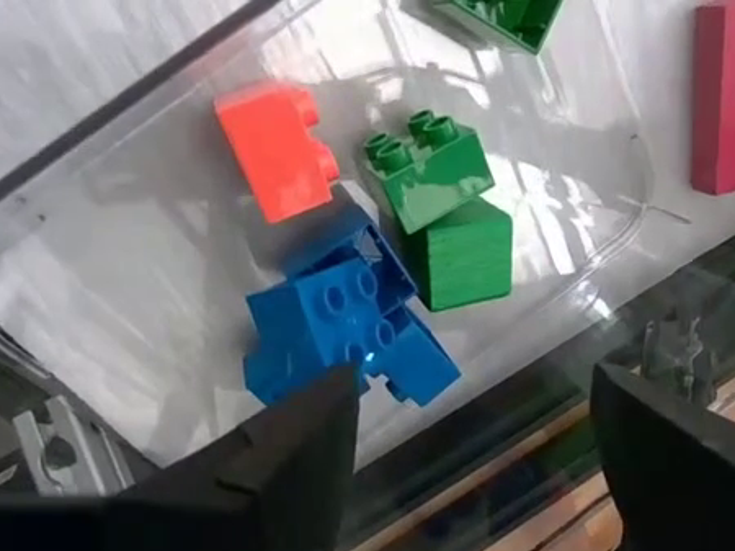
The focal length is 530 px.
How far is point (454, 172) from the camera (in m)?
0.161
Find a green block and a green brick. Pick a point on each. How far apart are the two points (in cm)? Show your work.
Green block: pixel (425, 165), depth ~ 15.8 cm
Green brick: pixel (523, 33), depth ~ 15.5 cm
Offset in the image plane ~ 4.8 cm
Depth offset = 15.8 - 15.5 = 0.3 cm
Distance = sqrt(offset in the image plane**2 + depth offset**2) = sqrt(4.8**2 + 0.3**2) = 4.8 cm
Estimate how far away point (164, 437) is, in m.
0.192
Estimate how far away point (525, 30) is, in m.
0.155
